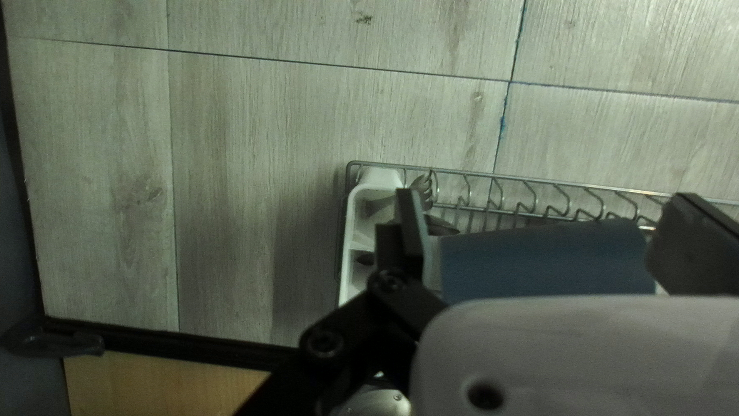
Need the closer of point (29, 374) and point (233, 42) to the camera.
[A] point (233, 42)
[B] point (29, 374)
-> A
